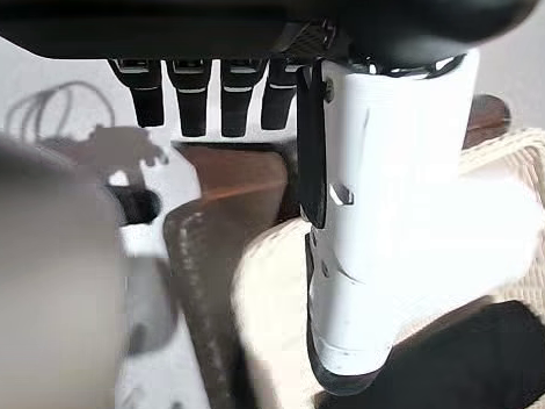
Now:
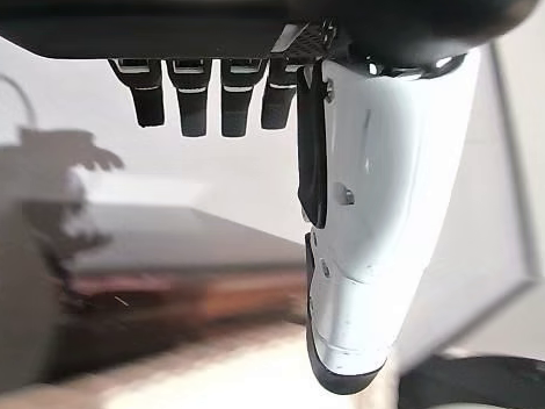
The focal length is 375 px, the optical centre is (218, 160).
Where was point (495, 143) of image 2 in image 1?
out of view
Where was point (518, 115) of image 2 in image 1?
out of view
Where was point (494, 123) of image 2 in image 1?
out of view
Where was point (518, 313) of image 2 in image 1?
out of view
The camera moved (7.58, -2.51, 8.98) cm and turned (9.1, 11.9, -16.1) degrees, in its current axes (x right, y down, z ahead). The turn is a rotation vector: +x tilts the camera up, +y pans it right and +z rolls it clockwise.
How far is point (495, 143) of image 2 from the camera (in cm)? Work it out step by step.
Match in image 1: out of view, so can't triangulate
Depth by eye ≈ 141.3 cm
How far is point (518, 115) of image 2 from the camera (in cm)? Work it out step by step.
Match in image 1: out of view, so can't triangulate
Depth by eye ≈ 141.2 cm
